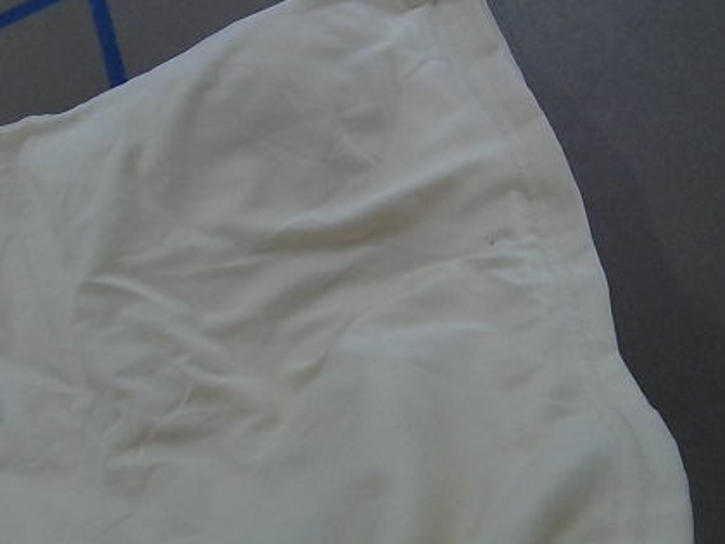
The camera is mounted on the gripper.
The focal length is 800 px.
How far off is the point at [687, 451] from the point at [252, 88]? (in inches)
Answer:
9.9
Range to the point at [479, 194]? (in inches)
Answer:
14.0
Is the point at [586, 247] less than 6 in out from the lens? (Y/N)
Answer:
N
Report the depth value at the point at [661, 475]. (in inches)
Answer:
10.0
What's the camera depth reading for the point at [649, 275]? (in inches)
Answer:
13.2
What distance is the point at [687, 451] from the camera at? (in inches)
Answer:
12.3
